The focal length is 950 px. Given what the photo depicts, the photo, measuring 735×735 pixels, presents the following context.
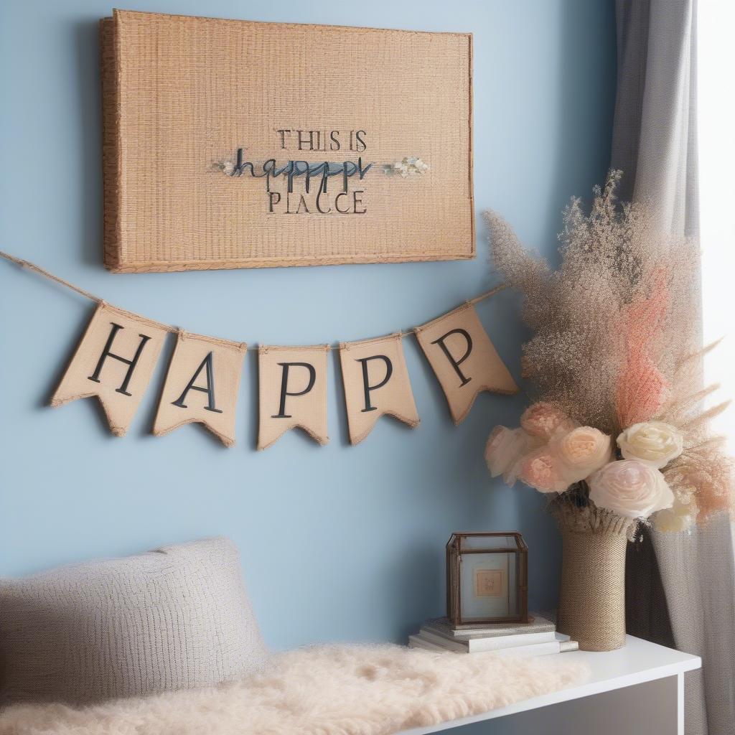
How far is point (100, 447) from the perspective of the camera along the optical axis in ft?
5.81

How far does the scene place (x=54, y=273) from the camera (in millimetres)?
1720

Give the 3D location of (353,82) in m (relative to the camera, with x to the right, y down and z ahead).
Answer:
(-0.03, -0.58, 1.92)

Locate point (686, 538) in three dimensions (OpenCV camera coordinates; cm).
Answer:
(68, 36, 201)

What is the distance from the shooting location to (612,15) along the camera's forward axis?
2.23 meters

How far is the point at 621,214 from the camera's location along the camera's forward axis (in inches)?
84.8

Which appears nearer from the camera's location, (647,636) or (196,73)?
(196,73)

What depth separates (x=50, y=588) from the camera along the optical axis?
160 centimetres

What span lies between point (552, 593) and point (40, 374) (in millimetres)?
1264

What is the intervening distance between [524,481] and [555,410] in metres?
0.16

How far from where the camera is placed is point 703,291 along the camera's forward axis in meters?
2.01

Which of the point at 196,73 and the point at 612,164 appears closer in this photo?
the point at 196,73

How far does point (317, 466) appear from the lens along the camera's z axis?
1958 mm

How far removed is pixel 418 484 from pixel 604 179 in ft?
2.80

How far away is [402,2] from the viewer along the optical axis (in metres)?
2.01

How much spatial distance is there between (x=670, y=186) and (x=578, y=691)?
3.48 feet

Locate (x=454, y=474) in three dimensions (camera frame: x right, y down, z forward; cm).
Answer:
(19, 24, 211)

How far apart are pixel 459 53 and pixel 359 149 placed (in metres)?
0.32

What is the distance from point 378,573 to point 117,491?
592 mm

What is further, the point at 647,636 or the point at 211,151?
the point at 647,636

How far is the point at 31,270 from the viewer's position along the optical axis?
170cm
